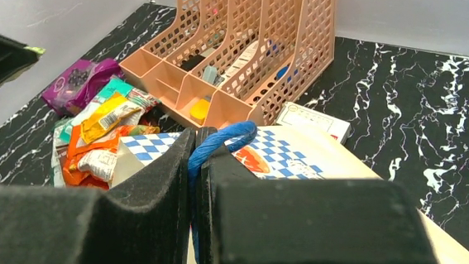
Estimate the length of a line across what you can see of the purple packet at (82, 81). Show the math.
Actual span ~ 16.4 cm
Opposite edges: (52, 108), (109, 59)
Apparent span = sqrt((109 - 52)**2 + (108 - 59)**2) = 75 px
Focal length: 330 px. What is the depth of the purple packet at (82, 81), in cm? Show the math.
Depth = focal length * actual span / apparent span = 330 * 16.4 / 75 = 72.2 cm
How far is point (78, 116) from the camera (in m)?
0.621
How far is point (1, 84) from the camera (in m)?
0.368
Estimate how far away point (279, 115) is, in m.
0.571
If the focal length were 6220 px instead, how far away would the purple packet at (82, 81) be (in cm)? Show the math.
Depth = focal length * actual span / apparent span = 6220 * 16.4 / 75 = 1360.1 cm
